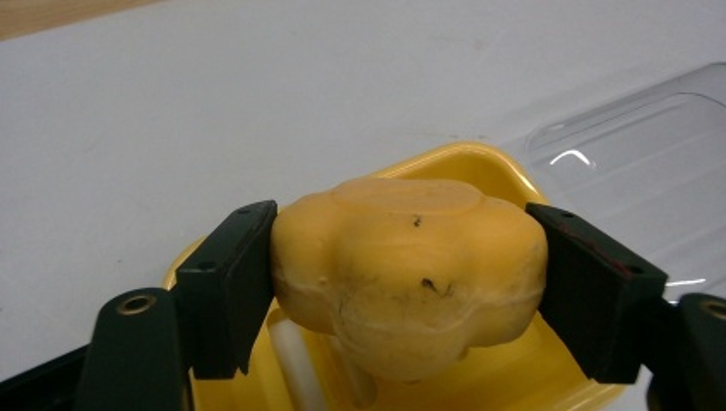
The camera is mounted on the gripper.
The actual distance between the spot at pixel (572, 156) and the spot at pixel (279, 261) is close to 15.7 centimeters.
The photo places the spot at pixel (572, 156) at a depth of 17.8 centimeters.
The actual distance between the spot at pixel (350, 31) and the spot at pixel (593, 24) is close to 14.8 centimeters.
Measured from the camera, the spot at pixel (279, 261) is 8.0 centimeters away.
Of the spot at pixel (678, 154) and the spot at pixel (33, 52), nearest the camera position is the spot at pixel (678, 154).
